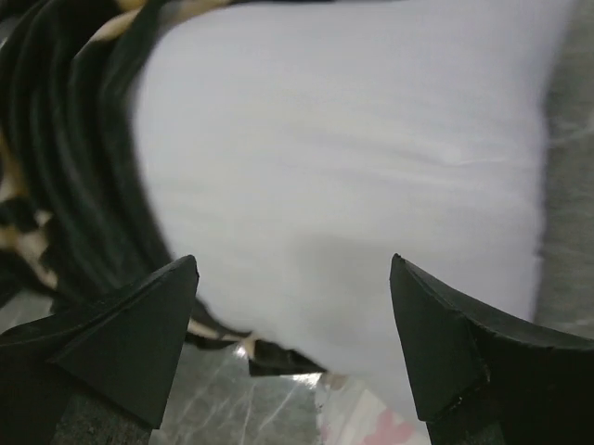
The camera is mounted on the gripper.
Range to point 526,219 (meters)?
0.210

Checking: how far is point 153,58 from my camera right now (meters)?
0.278

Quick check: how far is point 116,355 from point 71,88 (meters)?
0.269

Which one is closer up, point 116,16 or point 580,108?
point 116,16

